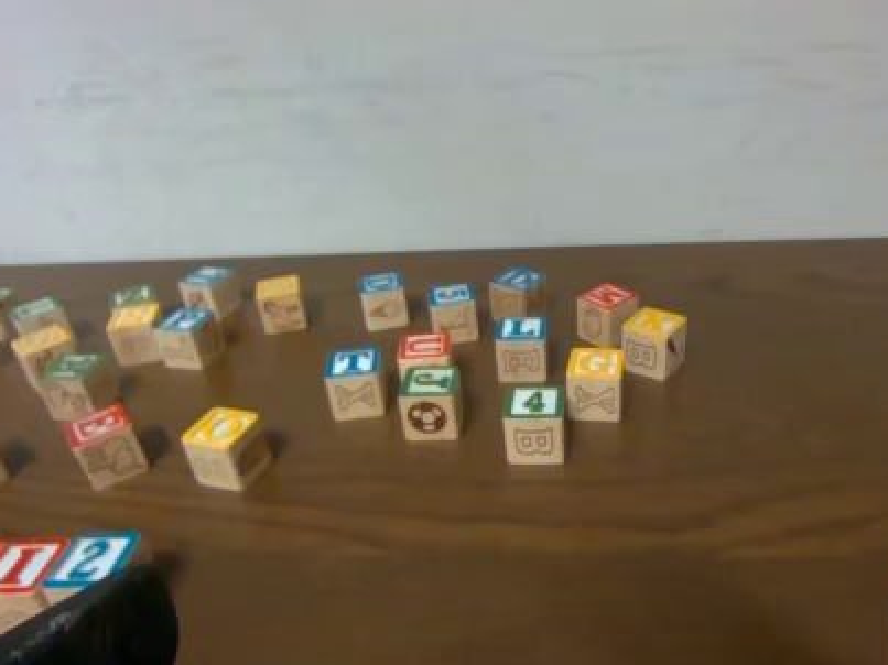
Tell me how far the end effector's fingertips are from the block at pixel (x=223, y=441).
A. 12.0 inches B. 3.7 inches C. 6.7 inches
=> A
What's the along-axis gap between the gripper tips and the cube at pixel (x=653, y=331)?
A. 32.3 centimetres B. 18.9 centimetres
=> A
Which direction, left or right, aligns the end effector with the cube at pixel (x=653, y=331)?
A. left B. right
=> B
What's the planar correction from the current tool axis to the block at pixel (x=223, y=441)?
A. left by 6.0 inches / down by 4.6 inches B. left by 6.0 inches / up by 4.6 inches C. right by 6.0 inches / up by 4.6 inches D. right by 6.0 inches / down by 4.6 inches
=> A
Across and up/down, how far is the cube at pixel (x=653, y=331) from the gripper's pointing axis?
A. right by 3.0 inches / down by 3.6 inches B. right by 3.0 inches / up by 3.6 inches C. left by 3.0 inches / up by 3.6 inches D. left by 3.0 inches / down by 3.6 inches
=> A
